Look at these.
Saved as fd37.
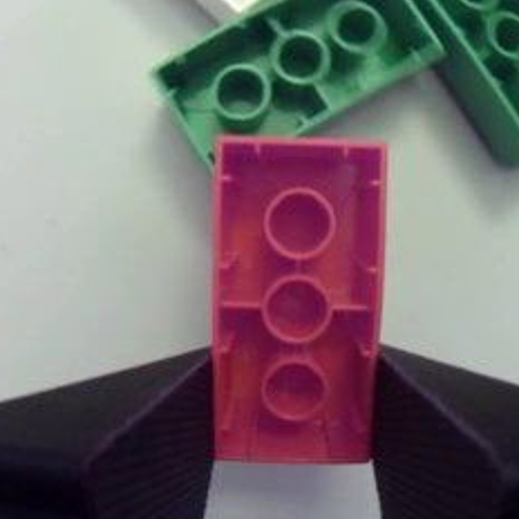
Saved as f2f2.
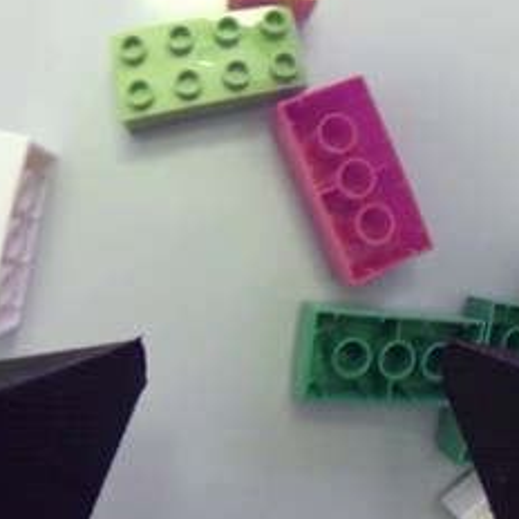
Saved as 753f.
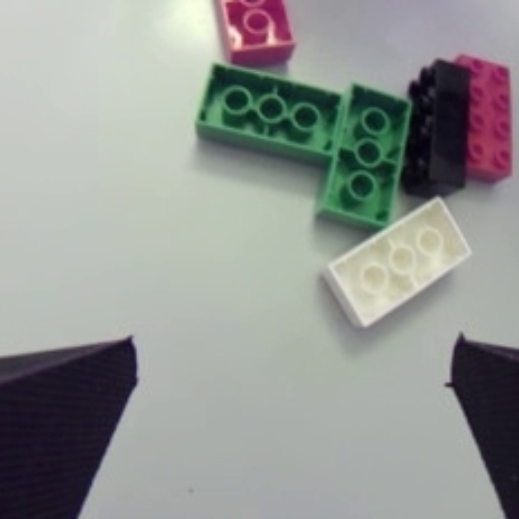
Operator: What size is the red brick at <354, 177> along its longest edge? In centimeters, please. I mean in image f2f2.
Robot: 6.4
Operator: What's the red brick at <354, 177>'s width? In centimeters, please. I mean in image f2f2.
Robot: 3.5
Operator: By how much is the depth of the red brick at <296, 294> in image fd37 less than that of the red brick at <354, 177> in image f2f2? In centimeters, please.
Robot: 7.1
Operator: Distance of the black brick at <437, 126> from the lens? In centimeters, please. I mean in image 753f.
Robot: 22.6
